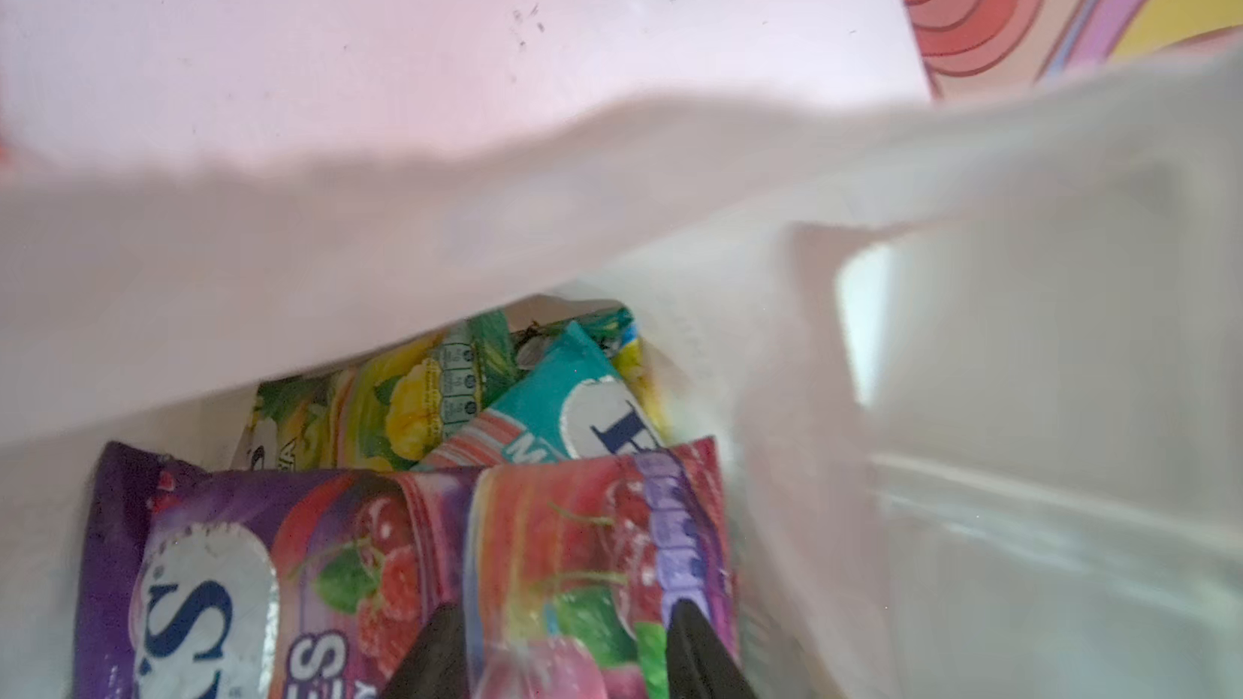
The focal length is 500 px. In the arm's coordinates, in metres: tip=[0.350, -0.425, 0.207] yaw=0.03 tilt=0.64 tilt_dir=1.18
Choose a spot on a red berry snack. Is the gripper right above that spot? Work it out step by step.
Red berry snack: at (581, 531)
Spot straight below the gripper: (529, 607)
Gap right in the image ~ 0.014 m
Gap up in the image ~ 0.014 m
Image right, in the arm's axes = (cos(yaw), sin(yaw)) = (cos(0.03), sin(0.03)) = (1.000, 0.030)
Image up, in the arm's axes = (-sin(yaw), cos(yaw)) = (-0.030, 1.000)
Move = gap right * image right + gap up * image up = 0.014 * (1.000, 0.030) + 0.014 * (-0.030, 1.000) = (0.014, 0.014) m
Target = tip + move = (0.350, -0.425) + (0.014, 0.014) = (0.364, -0.411) m
Length of the move = sqrt(0.014**2 + 0.014**2) = 0.01980 m
Lined up (within 0.02 m)? 0.01980 < 0.02, so yes
